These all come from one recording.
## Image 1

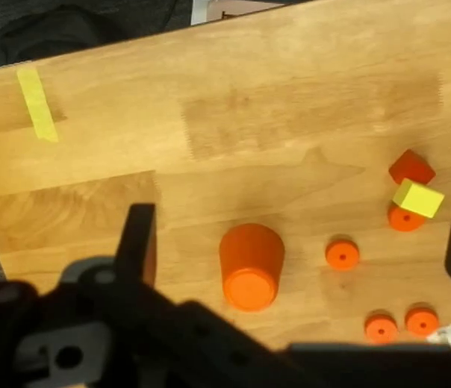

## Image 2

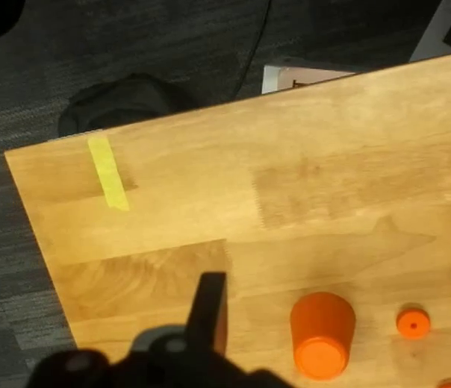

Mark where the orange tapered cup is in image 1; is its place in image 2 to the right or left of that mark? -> right
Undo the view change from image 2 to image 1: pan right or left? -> left
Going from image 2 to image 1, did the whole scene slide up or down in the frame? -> up
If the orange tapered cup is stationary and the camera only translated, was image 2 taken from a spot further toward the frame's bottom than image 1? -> no
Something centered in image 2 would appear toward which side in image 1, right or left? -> left
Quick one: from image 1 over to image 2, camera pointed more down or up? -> up
